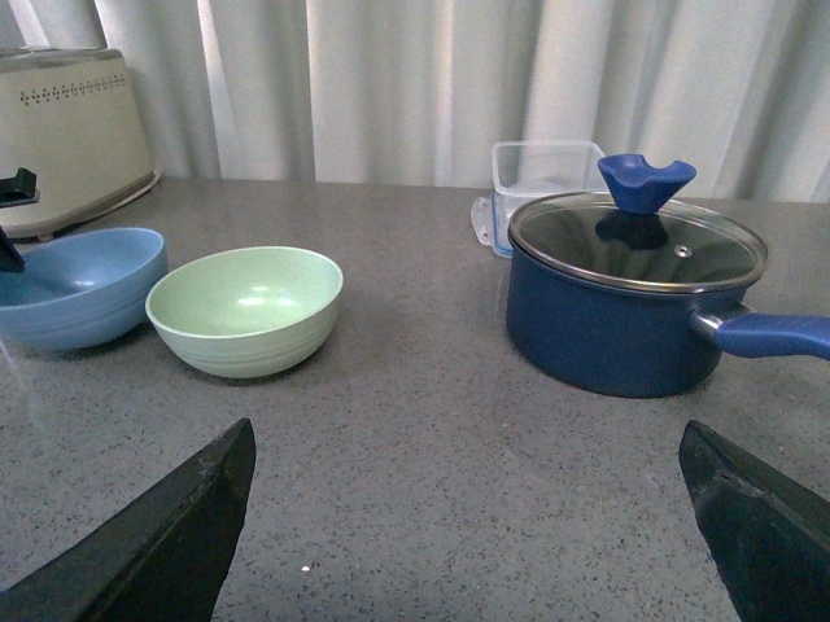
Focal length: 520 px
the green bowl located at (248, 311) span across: 124 millimeters.
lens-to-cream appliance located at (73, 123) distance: 604 millimeters.
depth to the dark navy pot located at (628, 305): 307 millimeters.
